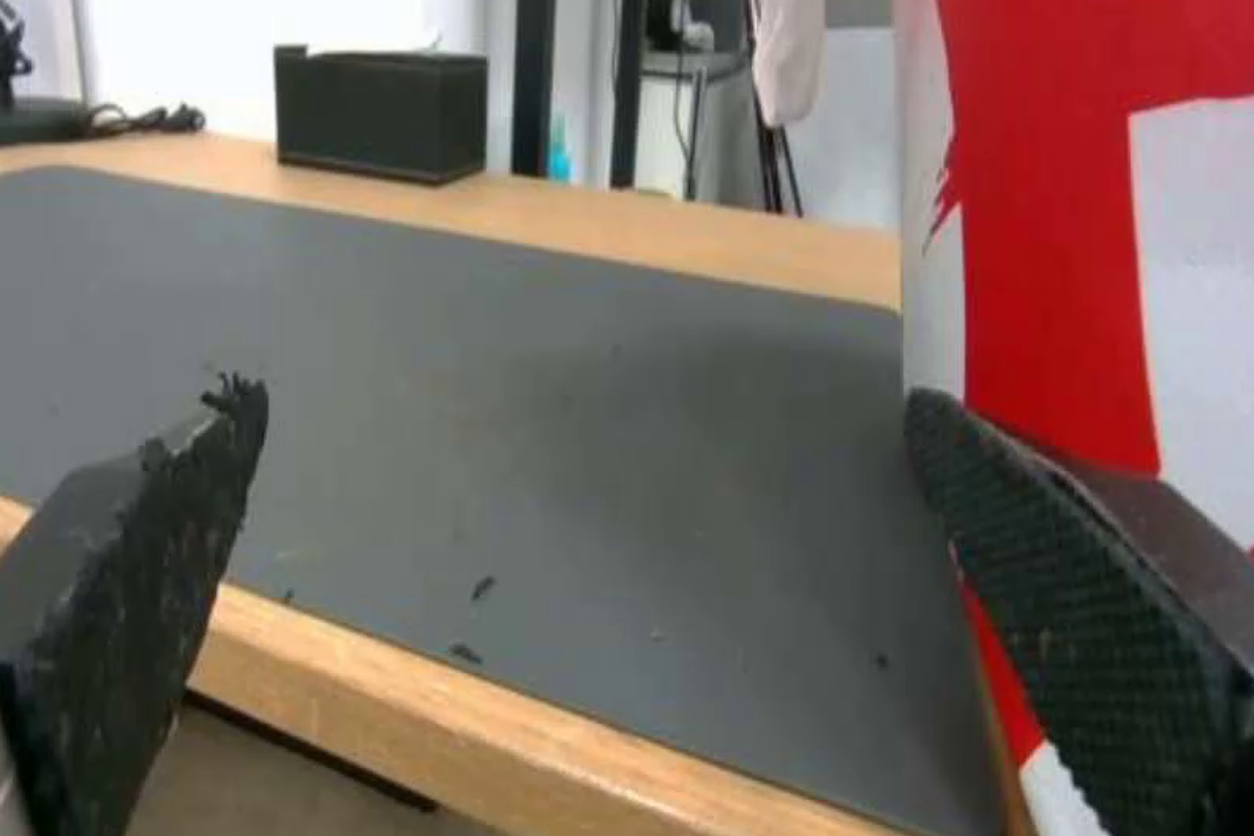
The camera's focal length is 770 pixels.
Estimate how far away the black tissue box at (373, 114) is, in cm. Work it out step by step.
Real size ≈ 22.9 cm
Edge pixels: (277, 110), (485, 120)
Size in pixels = √((485 − 277)² + (120 − 110)²) = 208 px
Depth = focal length × real size / size in pixels = 770 × 22.9 / 208 = 84.8 cm
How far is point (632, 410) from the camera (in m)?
0.393
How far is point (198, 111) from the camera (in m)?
1.045
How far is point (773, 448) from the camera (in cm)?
36.2
